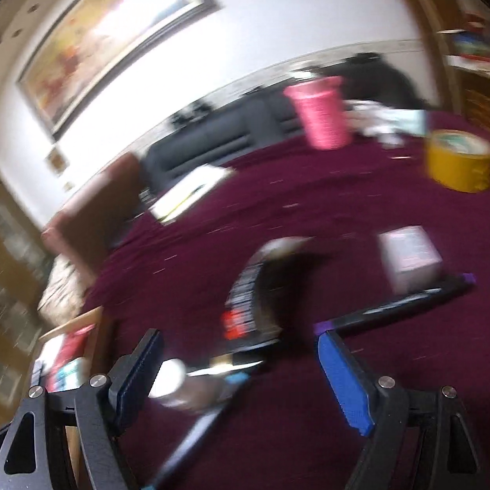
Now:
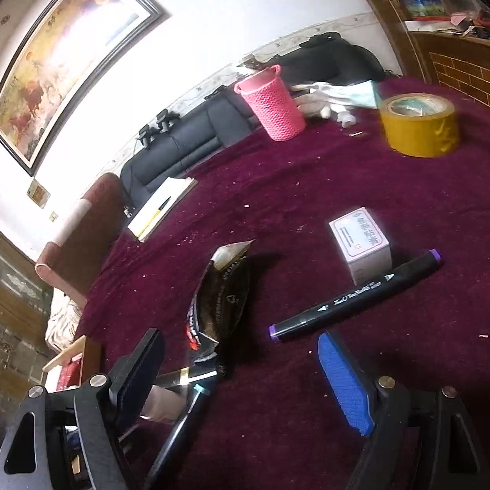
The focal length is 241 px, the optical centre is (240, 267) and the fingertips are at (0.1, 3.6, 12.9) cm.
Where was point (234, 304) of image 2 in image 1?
[279, 297]
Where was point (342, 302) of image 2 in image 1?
[390, 307]
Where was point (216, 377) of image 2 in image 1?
[255, 368]
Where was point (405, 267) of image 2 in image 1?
[444, 285]
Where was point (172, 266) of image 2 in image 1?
[205, 251]
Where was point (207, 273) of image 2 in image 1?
[264, 262]
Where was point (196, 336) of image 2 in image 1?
[243, 323]
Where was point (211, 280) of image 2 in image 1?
[267, 267]
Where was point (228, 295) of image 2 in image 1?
[274, 288]
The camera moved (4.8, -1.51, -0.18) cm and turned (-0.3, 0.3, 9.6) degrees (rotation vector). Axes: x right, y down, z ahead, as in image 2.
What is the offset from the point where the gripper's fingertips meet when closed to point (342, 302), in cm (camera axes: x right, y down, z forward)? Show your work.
In image 1: (390, 307)
Lens distortion: too large to triangulate
Estimated depth ≈ 16.4 cm
Right of the camera ≈ 7.4 cm
Down from the camera ≈ 2.5 cm
Offset = (right, down, depth) − fingertips = (7.4, 2.5, 16.4) − (0.1, 3.6, 12.9) = (7.3, -1.1, 3.5) cm
Between the fingers? no
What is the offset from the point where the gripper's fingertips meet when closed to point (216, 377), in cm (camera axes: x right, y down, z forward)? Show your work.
In image 1: (255, 368)
Lens distortion: too large to triangulate
Estimated depth ≈ 19.3 cm
Right of the camera ≈ -2.1 cm
Down from the camera ≈ 9.6 cm
Offset = (right, down, depth) − fingertips = (-2.1, 9.6, 19.3) − (0.1, 3.6, 12.9) = (-2.2, 6.0, 6.4) cm
Between the fingers? no
